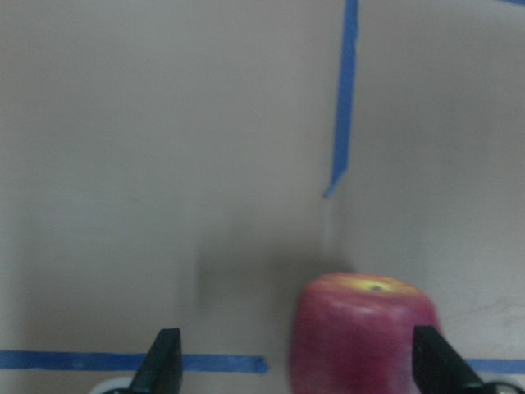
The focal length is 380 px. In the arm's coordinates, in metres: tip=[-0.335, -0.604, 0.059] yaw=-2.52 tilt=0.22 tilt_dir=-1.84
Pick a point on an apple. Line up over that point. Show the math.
Apple: pixel (365, 335)
Where the gripper would land: (269, 301)
Gap right in the picture: about 0.030 m
Gap up in the picture: about -0.002 m
Picture right, in the arm's axes = (cos(yaw), sin(yaw)) = (cos(-2.52), sin(-2.52)) = (-0.813, -0.582)
Picture up, in the arm's axes = (-sin(yaw), cos(yaw)) = (0.582, -0.813)
Move = gap right * picture right + gap up * picture up = 0.030 * (-0.813, -0.582) + (-0.002) * (0.582, -0.813) = (-0.026, -0.016) m
Goal = tip + move = (-0.335, -0.604) + (-0.026, -0.016) = (-0.361, -0.620) m
Distance to move = sqrt((-0.026)^2 + (-0.016)^2) = 0.031 m
Lined up to begin with (within 0.02 m)? 0.031 >= 0.02, so no
